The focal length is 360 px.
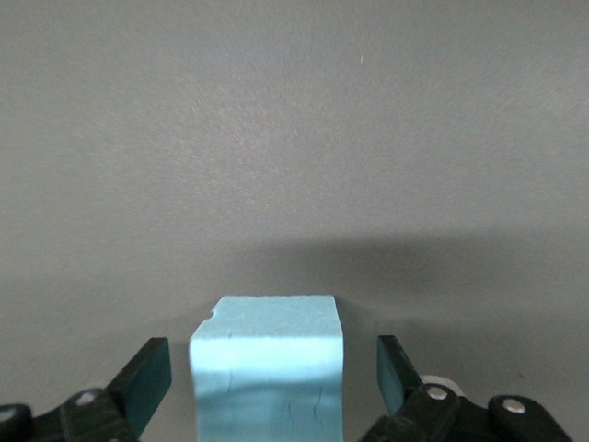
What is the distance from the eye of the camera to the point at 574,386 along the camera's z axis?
18.2cm

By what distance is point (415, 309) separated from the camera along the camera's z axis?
18.3cm

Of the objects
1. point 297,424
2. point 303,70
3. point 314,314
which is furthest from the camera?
point 303,70

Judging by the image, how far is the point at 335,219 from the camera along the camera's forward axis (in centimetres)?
18.2

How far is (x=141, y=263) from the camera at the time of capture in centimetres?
18.7

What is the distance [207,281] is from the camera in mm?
186

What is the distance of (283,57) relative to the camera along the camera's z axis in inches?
7.03

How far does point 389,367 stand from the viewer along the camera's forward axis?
131 millimetres

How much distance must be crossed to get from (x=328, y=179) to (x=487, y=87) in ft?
0.298

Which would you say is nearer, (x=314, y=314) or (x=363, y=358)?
(x=314, y=314)

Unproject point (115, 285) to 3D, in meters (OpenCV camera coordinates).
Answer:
(-0.097, 0.032, 0.189)

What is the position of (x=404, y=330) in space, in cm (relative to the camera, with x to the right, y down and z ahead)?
(5.5, 5.4, 18.4)

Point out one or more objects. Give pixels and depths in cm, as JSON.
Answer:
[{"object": "blue block", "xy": [266, 368], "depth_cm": 13.0}]

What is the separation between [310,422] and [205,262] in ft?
0.304

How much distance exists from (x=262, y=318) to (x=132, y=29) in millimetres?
158

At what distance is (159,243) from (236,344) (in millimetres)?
82

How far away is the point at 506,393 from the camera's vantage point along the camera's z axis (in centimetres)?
18.4

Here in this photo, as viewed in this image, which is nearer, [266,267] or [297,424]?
[297,424]
